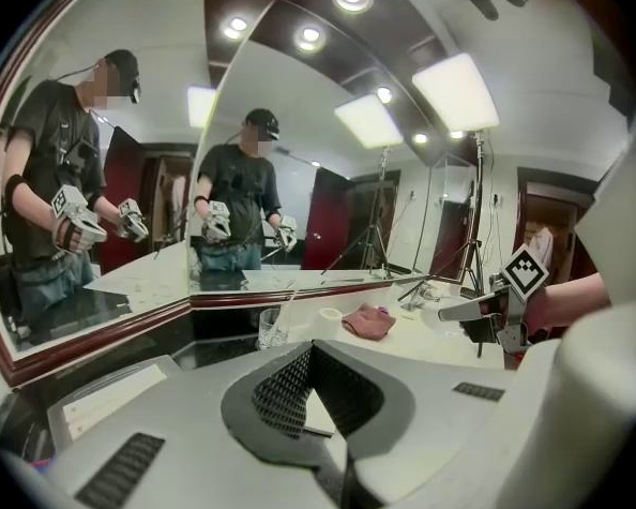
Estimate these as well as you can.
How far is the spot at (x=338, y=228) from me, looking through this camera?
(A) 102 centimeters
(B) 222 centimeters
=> (B) 222 centimeters
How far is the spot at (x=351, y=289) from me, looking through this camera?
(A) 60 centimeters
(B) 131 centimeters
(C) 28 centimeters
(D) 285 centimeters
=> (A) 60 centimeters
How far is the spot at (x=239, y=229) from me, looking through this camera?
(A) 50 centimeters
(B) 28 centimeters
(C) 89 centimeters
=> (C) 89 centimeters
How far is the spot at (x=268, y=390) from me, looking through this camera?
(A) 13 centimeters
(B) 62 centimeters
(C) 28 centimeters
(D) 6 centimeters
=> (D) 6 centimeters
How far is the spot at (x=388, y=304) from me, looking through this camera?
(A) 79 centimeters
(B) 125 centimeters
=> (A) 79 centimeters
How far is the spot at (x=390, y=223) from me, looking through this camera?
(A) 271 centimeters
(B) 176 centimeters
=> (B) 176 centimeters
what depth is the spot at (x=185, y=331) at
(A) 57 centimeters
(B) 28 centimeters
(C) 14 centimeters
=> (B) 28 centimeters
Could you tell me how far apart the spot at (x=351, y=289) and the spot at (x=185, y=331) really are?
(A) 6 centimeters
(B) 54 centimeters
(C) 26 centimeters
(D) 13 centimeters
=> (B) 54 centimeters
